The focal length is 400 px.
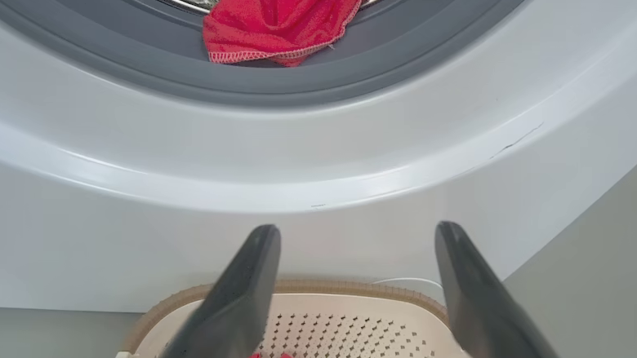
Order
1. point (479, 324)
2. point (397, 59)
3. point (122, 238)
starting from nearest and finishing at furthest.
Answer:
point (479, 324) < point (397, 59) < point (122, 238)

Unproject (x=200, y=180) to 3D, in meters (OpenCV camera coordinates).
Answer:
(-0.079, 0.001, 0.276)

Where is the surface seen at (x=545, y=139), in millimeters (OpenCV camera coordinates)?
(143, -24, 235)

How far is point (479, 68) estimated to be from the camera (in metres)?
0.217

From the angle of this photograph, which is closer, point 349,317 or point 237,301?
point 237,301

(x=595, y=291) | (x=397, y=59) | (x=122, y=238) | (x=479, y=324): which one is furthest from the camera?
(x=595, y=291)

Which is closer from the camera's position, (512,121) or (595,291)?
(512,121)

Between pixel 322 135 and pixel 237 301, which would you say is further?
pixel 322 135

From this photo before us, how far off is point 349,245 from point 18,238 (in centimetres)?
24.2

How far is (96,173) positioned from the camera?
0.258m

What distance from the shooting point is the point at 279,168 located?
0.275 meters

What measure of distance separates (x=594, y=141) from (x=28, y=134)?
34.8 centimetres

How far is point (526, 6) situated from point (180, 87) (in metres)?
0.189

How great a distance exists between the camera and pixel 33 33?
196 mm

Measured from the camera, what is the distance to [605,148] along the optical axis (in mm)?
242

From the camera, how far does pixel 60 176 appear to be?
0.821 ft

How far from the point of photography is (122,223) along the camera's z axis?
28.7 cm

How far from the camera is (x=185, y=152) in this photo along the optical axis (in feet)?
0.863

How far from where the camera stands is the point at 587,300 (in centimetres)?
54.7

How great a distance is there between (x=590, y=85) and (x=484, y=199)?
0.104 meters

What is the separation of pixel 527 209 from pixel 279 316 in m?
0.225

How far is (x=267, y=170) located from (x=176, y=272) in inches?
5.28

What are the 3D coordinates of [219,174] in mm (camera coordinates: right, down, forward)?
(-66, -2, 276)
